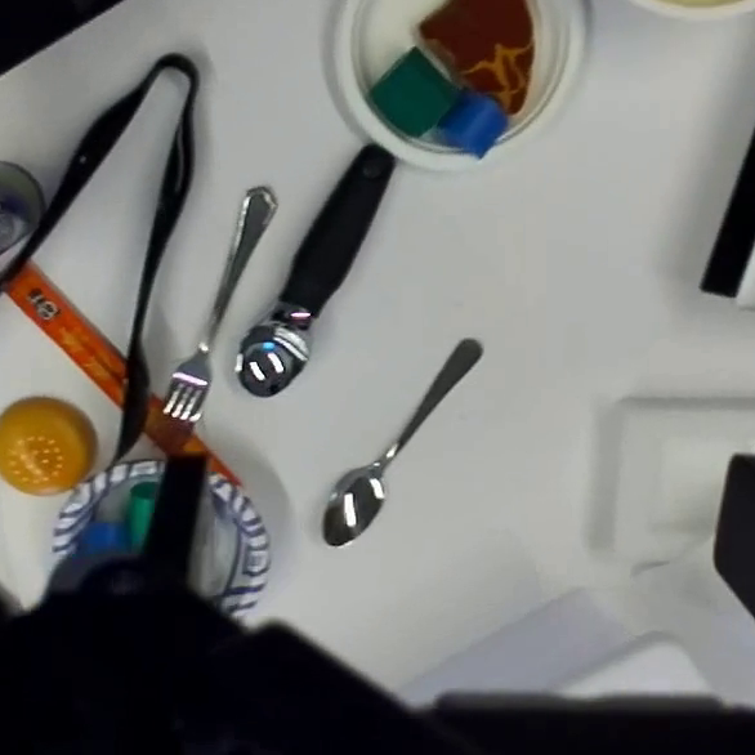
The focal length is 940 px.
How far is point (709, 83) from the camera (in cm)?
59.8
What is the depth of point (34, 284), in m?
0.633
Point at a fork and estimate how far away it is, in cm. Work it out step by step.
Location: (190, 383)
Opposite edges: (178, 420), (262, 187)
Apparent size = sqrt((262 - 178)^2 + (420 - 187)^2) = 248 px
Real size: about 17.4 cm
Depth = focal length * real size / apparent size = 940 * 17.4 / 248 = 66.0 cm
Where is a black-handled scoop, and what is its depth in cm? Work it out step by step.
Location: (275, 351)
Opposite edges: (250, 392), (392, 156)
Apparent size = sqrt((392 - 250)^2 + (392 - 156)^2) = 275 px
Real size: about 18.3 cm
Depth = focal length * real size / apparent size = 940 * 18.3 / 275 = 62.6 cm
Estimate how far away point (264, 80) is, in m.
0.593
